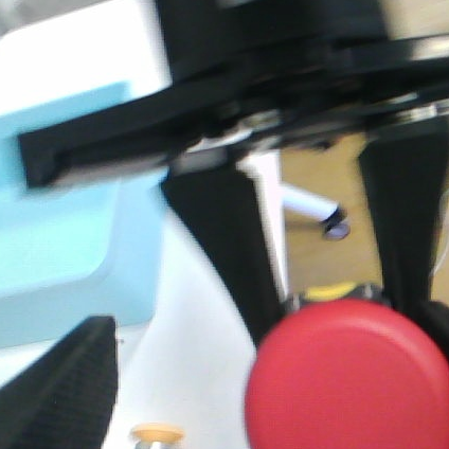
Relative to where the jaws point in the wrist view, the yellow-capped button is 18.8 centimetres down.
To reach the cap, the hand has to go right.
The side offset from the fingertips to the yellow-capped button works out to 7.1 centimetres to the left.
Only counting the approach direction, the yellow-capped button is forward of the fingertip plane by 15.1 centimetres.
